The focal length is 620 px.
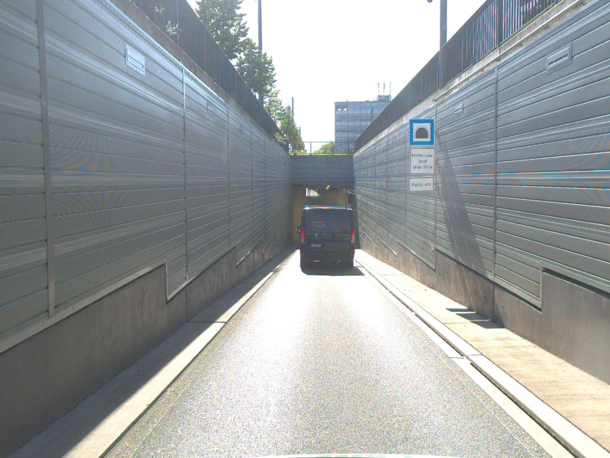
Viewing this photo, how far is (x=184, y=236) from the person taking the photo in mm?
9360

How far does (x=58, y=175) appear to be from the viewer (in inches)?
191

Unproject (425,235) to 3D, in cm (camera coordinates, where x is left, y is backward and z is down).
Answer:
(-316, -1607, 16)

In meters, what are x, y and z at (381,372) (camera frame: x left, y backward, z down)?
(-0.82, -6.62, 1.48)

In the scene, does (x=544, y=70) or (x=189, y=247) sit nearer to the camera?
(x=544, y=70)

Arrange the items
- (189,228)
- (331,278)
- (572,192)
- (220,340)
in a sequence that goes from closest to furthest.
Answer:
(572,192) → (220,340) → (189,228) → (331,278)

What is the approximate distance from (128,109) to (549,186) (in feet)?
16.3

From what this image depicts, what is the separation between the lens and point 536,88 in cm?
782

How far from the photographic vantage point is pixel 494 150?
32.1ft

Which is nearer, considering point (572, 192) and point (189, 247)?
point (572, 192)

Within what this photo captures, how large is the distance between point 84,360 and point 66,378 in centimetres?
39

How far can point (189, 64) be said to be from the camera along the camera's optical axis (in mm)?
10059

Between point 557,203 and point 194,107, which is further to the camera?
point 194,107

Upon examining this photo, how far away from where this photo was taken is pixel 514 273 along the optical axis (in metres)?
8.82

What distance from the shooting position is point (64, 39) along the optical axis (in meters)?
5.03

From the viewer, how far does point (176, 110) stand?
8.93m

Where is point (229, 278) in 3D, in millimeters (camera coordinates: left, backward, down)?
(1737, -14323, 1096)

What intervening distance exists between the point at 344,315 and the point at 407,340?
244cm

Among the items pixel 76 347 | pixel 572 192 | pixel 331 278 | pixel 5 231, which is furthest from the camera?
pixel 331 278

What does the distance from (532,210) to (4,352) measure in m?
6.37

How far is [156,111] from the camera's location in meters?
7.77

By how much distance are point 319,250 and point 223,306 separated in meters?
10.5

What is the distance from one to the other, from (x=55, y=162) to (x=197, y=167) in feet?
19.0
